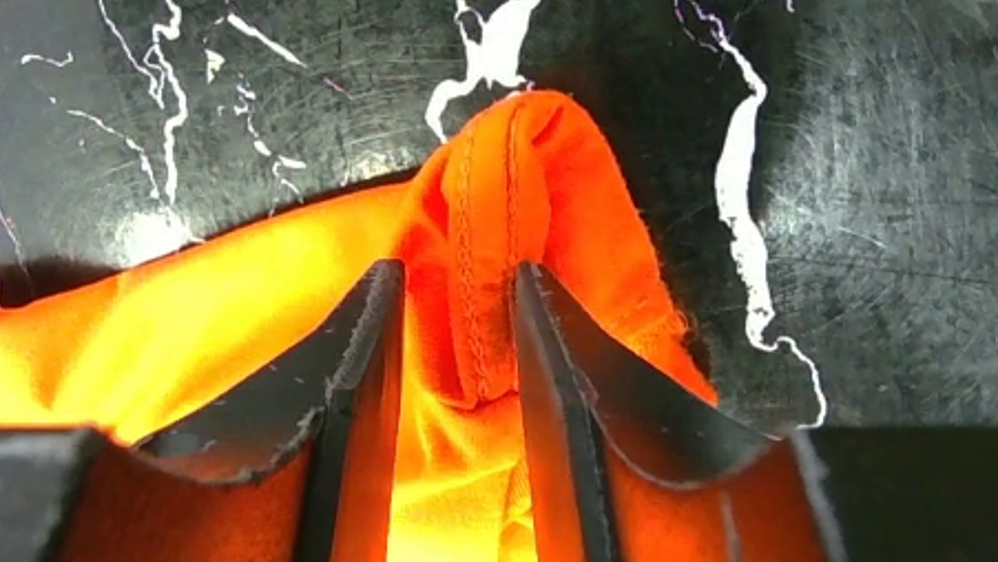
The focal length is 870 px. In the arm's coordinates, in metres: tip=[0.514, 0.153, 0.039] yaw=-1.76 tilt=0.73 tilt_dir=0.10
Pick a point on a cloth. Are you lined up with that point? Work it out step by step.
Cloth: at (131, 350)
Spot straight below the gripper: (458, 281)
Offset right in the image ~ -0.077 m
Offset up in the image ~ -0.025 m
Image right, in the arm's axes = (cos(yaw), sin(yaw)) = (cos(-1.76), sin(-1.76)) = (-0.188, -0.982)
Image up, in the arm's axes = (-sin(yaw), cos(yaw)) = (0.982, -0.188)
Move = offset right * image right + offset up * image up = -0.077 * (-0.188, -0.982) + (-0.025) * (0.982, -0.188) = (-0.010, 0.080) m
Target = tip + move = (0.514, 0.153) + (-0.010, 0.080) = (0.504, 0.233) m
Length of the move = sqrt((-0.010)**2 + 0.080**2) = 0.081 m
Lined up (within 0.02 m)? 0.081 >= 0.02, so no
